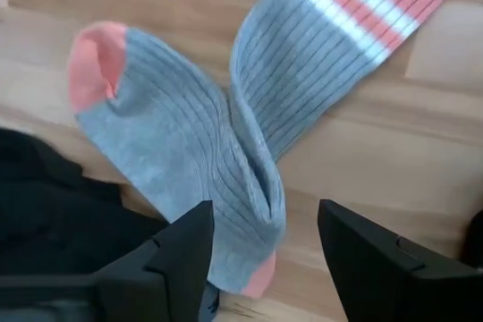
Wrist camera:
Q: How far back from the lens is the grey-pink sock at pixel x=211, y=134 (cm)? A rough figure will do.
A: 18
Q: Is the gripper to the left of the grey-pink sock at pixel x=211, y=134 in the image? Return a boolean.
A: false
